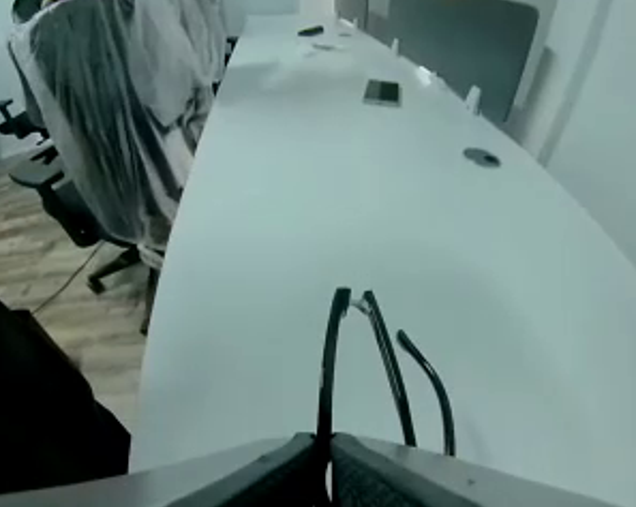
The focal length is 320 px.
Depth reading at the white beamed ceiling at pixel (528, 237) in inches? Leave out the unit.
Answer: White beamed ceiling not visible.
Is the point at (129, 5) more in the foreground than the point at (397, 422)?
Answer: No.
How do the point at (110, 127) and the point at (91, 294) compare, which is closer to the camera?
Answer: point at (110, 127)
